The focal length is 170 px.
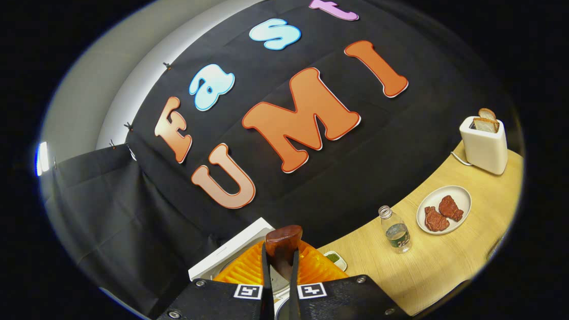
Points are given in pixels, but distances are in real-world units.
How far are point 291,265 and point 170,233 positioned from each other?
34.91 inches

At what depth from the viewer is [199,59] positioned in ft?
1.92

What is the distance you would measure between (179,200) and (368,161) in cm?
99.8

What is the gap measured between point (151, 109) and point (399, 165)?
132.3 centimetres

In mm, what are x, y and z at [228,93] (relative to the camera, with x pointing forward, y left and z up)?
(599, 229, 315)

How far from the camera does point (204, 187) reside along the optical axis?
0.74m

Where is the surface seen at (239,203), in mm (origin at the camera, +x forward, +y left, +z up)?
(721, 208, -228)

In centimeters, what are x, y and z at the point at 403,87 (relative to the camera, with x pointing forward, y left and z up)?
(47.4, -48.8, 34.1)

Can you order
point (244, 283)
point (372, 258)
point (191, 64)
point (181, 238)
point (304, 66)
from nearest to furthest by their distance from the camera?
1. point (244, 283)
2. point (372, 258)
3. point (304, 66)
4. point (191, 64)
5. point (181, 238)

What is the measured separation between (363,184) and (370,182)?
35 millimetres

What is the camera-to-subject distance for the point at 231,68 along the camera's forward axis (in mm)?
571

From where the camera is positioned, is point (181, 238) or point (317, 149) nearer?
point (317, 149)

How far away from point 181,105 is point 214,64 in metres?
0.28

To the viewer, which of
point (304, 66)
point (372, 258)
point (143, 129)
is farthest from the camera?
point (143, 129)

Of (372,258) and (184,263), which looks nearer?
(372,258)

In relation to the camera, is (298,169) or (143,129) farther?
(143,129)

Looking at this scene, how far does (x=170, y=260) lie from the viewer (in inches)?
19.77

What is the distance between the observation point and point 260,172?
2.151 ft

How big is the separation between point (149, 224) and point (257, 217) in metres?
0.60

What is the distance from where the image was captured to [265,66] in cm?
54.6

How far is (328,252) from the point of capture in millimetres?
560

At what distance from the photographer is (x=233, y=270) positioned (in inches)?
3.07

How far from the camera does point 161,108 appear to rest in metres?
0.68
